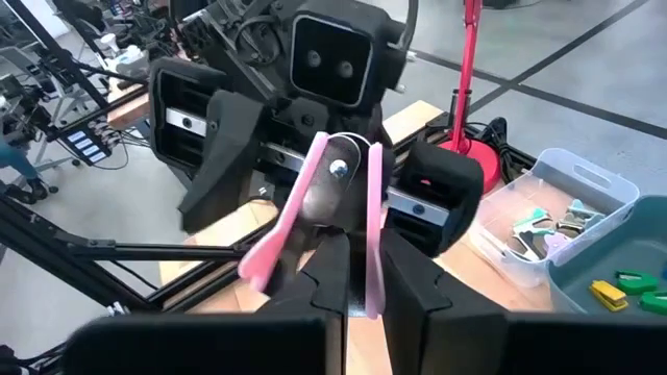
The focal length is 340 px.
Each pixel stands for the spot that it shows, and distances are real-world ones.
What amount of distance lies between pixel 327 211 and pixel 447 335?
0.225 ft

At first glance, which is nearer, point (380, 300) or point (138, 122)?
point (380, 300)

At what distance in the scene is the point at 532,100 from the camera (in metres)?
1.98

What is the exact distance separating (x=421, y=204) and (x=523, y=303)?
378 mm

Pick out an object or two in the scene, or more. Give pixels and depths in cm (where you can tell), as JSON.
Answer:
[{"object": "pink stapler remover", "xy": [373, 229], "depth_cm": 10.2}, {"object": "clear bin", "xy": [558, 213]}]

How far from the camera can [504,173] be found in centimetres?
62.0

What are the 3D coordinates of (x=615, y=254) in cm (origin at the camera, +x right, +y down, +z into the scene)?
(39.5, 9.7, 47.0)

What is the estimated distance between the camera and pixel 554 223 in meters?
0.51

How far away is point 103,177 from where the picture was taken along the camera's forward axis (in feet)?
9.49

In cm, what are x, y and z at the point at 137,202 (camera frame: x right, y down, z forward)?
(-142.0, 12.2, 244.0)

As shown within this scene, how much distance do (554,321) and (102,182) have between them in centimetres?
342.1

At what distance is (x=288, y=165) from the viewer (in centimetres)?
19.6

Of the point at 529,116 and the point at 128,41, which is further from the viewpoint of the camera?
the point at 128,41

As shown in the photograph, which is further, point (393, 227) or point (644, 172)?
point (644, 172)

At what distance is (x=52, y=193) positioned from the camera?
118.03 inches

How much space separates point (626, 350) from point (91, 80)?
2.23m

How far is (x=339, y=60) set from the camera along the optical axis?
0.609ft

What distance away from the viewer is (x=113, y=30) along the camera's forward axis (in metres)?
2.17
